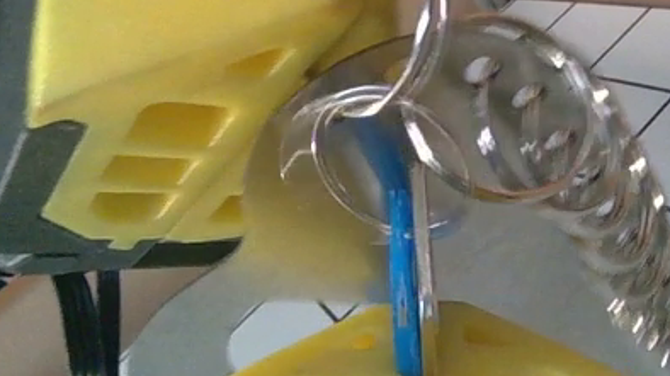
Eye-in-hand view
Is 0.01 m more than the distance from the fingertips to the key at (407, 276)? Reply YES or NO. NO
